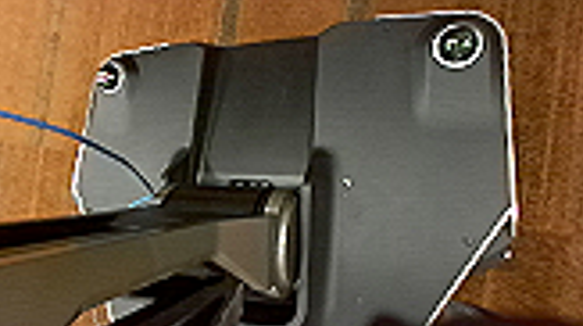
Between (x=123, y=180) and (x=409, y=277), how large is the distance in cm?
44.3

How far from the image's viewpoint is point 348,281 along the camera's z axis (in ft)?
1.214

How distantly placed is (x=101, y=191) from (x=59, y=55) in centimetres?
73.1

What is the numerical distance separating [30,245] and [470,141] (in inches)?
15.51

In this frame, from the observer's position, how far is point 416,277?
1.166ft

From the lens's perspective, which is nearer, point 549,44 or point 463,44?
point 463,44

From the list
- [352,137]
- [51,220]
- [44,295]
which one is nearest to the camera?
[44,295]

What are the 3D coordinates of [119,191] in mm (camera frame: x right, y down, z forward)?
(-275, 46, 519)

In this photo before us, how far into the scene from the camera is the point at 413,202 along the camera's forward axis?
0.370m

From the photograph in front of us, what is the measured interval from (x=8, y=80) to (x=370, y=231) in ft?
4.250

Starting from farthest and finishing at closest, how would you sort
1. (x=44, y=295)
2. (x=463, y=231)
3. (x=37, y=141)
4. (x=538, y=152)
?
(x=37, y=141) > (x=538, y=152) > (x=463, y=231) > (x=44, y=295)

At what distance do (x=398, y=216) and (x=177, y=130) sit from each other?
0.344 meters

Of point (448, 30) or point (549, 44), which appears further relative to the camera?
point (549, 44)

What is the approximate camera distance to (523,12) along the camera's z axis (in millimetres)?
606

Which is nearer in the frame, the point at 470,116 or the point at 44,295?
the point at 44,295

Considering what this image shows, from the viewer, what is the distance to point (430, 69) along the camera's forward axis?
0.387 metres

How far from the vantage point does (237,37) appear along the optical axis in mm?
792

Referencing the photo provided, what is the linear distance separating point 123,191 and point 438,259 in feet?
1.518

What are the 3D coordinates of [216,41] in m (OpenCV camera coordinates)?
(-0.188, -0.306, 0.813)

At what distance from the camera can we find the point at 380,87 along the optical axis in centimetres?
40.4

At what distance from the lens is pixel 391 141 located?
389mm

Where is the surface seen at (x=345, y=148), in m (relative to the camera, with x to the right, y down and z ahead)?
(0.067, -0.018, 0.401)

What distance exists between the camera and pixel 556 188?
1.882ft
